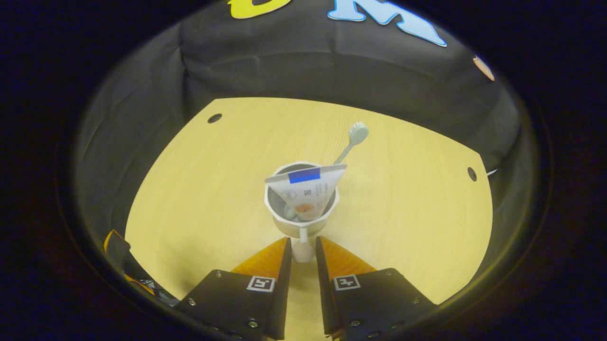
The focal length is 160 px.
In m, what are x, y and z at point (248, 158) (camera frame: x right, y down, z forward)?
(-0.121, -0.039, 0.316)

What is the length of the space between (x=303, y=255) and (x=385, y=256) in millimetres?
169

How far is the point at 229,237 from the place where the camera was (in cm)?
22.5

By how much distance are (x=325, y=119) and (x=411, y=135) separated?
0.861 ft

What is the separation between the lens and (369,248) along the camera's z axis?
0.687ft

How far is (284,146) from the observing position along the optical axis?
0.332 m

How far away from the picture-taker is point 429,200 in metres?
0.244

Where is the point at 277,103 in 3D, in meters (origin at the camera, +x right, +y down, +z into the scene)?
(-0.088, -0.262, 0.440)

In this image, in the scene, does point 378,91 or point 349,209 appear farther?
point 378,91

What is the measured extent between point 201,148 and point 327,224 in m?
0.381

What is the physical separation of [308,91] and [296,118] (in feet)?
0.710

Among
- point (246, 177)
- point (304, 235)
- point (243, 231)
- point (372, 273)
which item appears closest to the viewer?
point (372, 273)

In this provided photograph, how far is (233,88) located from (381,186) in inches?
29.26

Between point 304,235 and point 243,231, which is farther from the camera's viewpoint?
point 243,231

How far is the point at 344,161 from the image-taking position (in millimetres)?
305

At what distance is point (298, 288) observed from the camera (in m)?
0.170

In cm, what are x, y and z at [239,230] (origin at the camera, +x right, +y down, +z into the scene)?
(-11.4, 11.2, 23.3)

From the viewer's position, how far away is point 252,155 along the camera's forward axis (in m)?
0.322

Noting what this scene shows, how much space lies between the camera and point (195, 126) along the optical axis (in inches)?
15.98

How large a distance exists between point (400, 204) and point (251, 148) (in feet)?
1.132

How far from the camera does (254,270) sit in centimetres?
8.3

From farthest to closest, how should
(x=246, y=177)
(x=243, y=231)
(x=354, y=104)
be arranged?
(x=354, y=104) > (x=246, y=177) > (x=243, y=231)

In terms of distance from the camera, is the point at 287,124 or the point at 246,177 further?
the point at 287,124
